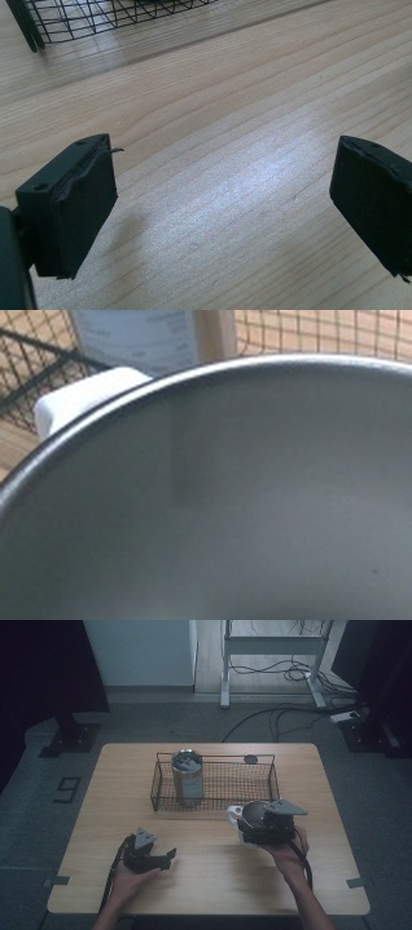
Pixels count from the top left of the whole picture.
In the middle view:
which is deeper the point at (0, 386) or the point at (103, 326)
point at (0, 386)
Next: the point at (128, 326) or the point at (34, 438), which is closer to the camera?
point at (128, 326)
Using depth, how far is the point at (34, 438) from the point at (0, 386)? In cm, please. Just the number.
7.1
